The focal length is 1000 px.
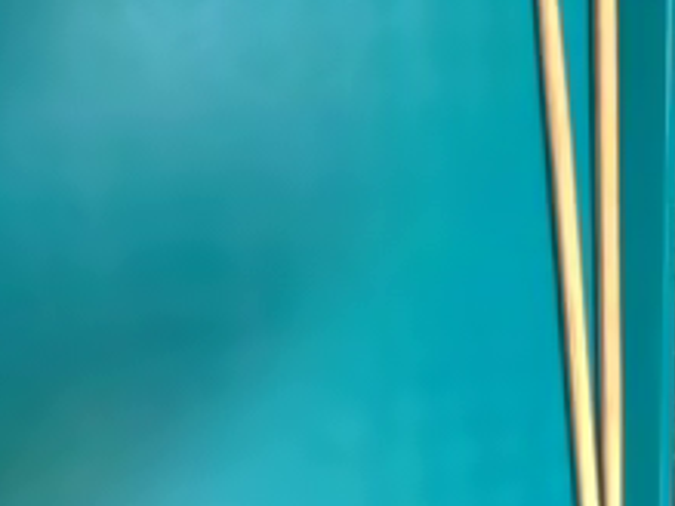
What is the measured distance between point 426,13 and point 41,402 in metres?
0.146

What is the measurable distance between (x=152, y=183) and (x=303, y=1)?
0.062m

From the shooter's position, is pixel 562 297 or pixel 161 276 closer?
pixel 161 276

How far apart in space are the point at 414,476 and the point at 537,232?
8.4cm

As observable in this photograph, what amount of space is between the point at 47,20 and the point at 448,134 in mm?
108

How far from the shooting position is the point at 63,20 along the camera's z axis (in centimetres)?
25.9

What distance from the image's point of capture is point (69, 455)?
0.279 meters

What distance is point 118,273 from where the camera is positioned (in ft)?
0.898

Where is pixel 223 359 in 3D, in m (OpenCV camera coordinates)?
(-0.030, 0.029, 0.285)

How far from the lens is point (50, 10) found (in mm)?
257

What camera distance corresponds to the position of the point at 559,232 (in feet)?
1.006

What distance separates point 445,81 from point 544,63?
0.032m

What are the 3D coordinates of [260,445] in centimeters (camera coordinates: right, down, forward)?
(-2.0, 5.5, 29.3)

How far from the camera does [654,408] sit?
31.6 cm

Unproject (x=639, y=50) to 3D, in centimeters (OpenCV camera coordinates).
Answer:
(9.2, -6.2, 29.5)

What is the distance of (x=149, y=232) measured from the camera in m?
0.274

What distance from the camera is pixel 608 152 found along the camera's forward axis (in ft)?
0.993

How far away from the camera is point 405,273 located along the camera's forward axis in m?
0.296

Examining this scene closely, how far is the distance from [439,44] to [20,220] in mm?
119

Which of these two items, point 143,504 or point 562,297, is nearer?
point 143,504
